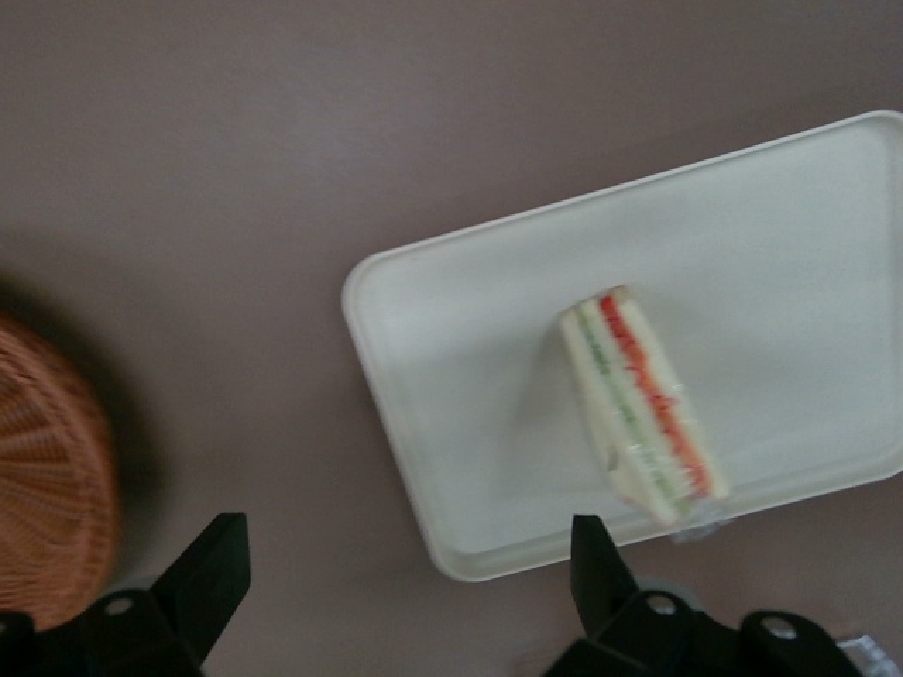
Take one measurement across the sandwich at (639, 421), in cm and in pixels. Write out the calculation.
Physical size ~ 14.9 cm
Edge pixels: (584, 301), (686, 521)
Size in pixels = sqrt((686 - 584)**2 + (521 - 301)**2) = 242 px
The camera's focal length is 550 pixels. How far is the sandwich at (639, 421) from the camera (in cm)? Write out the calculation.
Depth = focal length * physical size / size in pixels = 550 * 14.9 / 242 = 33.9 cm
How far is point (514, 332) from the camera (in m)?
0.376
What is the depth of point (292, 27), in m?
0.317
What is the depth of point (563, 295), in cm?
36.9
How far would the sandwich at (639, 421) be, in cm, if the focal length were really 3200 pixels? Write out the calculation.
Depth = focal length * physical size / size in pixels = 3200 * 14.9 / 242 = 197.0 cm
